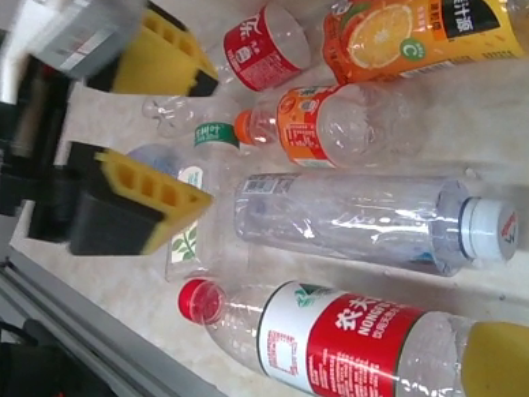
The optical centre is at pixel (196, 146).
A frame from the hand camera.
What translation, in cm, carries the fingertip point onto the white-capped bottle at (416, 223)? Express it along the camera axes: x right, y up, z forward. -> [12.1, -0.7, 20.2]
